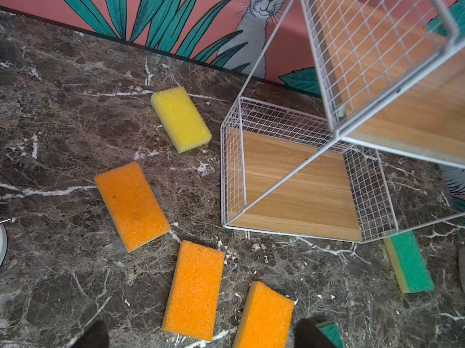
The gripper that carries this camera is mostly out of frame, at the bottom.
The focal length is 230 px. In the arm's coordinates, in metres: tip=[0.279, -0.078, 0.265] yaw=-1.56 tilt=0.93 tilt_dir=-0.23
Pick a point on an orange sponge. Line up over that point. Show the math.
Orange sponge: pixel (141, 221)
Spot straight below the gripper: (142, 318)
Gap right in the image ~ -0.017 m
Gap up in the image ~ 0.120 m
Image right, in the arm's axes = (cos(yaw), sin(yaw)) = (cos(-1.56), sin(-1.56)) = (0.011, -1.000)
Image up, in the arm's axes = (-sin(yaw), cos(yaw)) = (1.000, 0.011)
Move = gap right * image right + gap up * image up = -0.017 * (0.011, -1.000) + 0.120 * (1.000, 0.011) = (0.120, 0.018) m
Target = tip + move = (0.279, -0.078) + (0.120, 0.018) = (0.399, -0.060) m
Distance to move = sqrt(0.120**2 + 0.018**2) = 0.121 m
Lined up already (within 0.02 m)? 0.121 >= 0.02, so no
